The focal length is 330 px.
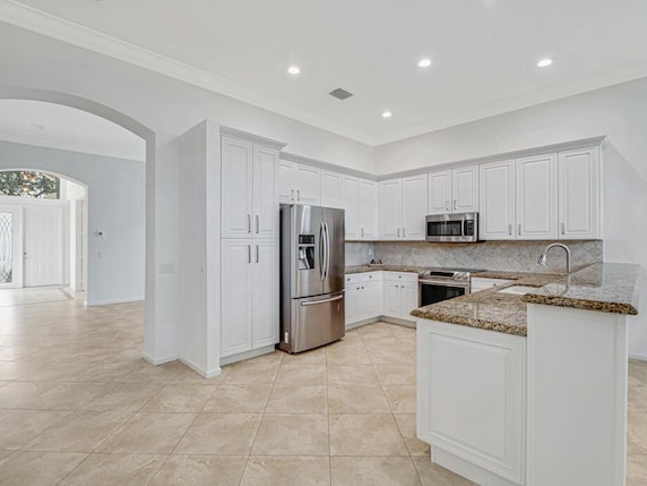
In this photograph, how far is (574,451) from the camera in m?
1.45

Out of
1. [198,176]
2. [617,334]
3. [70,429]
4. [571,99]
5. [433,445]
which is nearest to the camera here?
[617,334]

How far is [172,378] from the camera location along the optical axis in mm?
3159

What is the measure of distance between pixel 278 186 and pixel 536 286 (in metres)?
2.91

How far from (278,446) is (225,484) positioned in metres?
0.41

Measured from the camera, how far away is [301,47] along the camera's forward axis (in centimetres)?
329

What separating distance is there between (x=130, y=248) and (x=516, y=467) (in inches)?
302

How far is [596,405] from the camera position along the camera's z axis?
4.55 ft

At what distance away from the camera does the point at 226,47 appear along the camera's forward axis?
10.8 feet

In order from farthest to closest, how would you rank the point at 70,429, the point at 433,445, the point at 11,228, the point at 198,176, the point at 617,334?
the point at 11,228
the point at 198,176
the point at 70,429
the point at 433,445
the point at 617,334

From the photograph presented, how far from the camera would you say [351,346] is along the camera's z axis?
4.21 m

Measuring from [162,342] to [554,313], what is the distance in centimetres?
355

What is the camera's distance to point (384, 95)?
4.37 meters

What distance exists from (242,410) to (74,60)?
3459mm

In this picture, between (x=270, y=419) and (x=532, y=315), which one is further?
(x=270, y=419)

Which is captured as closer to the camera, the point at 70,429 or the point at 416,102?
the point at 70,429

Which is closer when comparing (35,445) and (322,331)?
(35,445)

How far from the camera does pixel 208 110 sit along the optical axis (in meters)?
3.90

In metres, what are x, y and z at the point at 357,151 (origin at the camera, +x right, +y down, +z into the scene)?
(0.61, -1.62, 5.79)

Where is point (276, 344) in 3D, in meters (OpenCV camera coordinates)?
(-0.58, 1.25, 4.02)

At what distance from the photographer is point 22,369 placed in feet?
10.9

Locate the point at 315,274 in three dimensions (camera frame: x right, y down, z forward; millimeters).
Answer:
(-108, 389, 4023)

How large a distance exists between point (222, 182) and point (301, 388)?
214 cm
